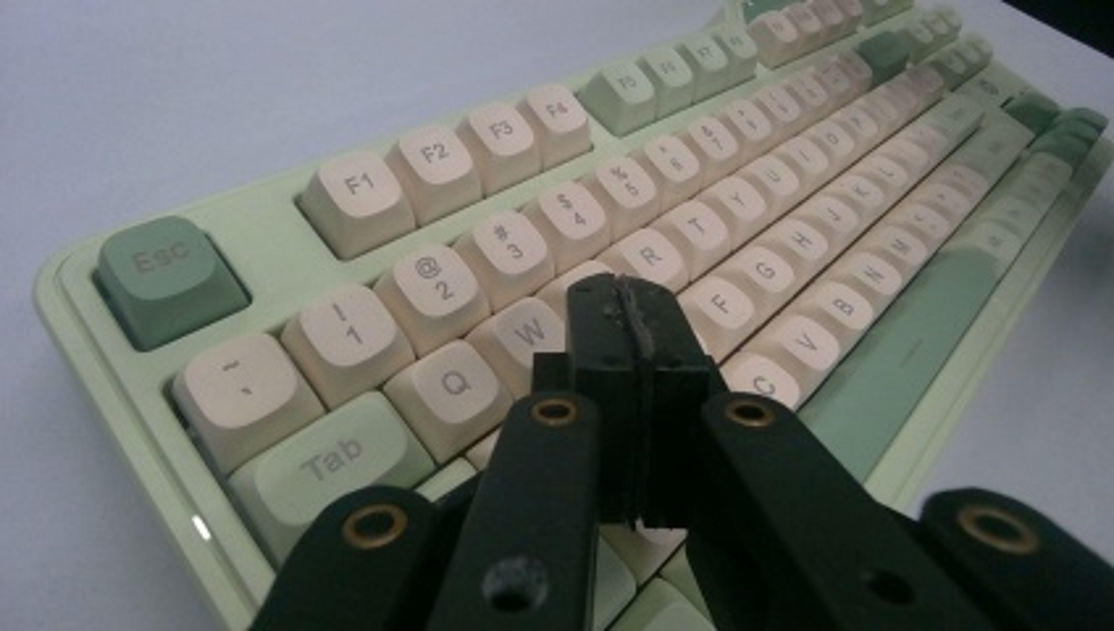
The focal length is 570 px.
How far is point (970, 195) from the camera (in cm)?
18.5
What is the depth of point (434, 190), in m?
0.122
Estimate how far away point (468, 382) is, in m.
0.103
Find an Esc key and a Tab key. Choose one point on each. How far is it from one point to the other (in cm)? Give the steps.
Esc key: pixel (164, 274), depth ≈ 9.4 cm
Tab key: pixel (334, 464), depth ≈ 8.8 cm
Gap across the image ≈ 4.3 cm
Depth gap = 9.4 − 8.8 = 0.6 cm
Distance = √(gap across the image² + depth gap²) = √(4.3² + 0.6²) = 4.3 cm
